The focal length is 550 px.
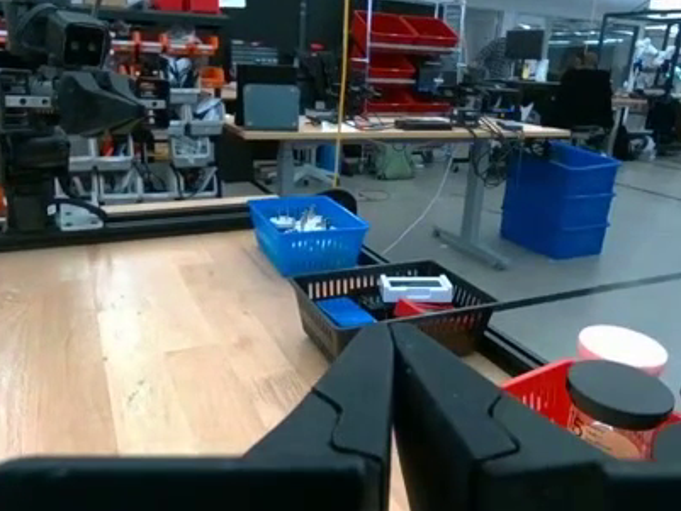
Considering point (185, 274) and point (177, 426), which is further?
point (185, 274)

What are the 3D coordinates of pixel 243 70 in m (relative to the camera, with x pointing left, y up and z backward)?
(0.405, 0.774, -2.299)

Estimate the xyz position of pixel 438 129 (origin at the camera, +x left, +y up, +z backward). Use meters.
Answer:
(-0.473, 0.606, -2.669)

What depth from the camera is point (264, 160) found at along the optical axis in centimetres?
385.9

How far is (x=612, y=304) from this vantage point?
269.3 cm

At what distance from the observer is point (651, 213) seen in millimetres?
4316

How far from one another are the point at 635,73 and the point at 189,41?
428.4 cm

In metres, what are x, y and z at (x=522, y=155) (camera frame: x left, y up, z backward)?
(-1.074, 0.594, -3.281)

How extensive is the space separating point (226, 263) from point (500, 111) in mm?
2947

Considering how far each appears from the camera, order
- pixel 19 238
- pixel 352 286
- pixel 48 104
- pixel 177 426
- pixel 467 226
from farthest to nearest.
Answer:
pixel 467 226 > pixel 19 238 > pixel 48 104 > pixel 352 286 > pixel 177 426

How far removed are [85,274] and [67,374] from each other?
0.211 metres

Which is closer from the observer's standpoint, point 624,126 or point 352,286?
point 352,286

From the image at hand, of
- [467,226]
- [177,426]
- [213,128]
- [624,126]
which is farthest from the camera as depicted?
[624,126]

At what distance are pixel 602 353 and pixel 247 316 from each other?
336 millimetres

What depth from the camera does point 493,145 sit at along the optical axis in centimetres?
313.5

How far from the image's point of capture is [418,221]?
378.2cm

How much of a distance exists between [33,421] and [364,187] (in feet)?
14.333

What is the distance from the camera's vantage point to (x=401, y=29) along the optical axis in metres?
3.975

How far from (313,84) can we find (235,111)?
1.850 ft

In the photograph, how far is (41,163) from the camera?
2.122 feet

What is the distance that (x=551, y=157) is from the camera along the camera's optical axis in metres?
3.217

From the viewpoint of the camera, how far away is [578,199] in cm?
312.5

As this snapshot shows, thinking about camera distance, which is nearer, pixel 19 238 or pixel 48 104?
pixel 48 104
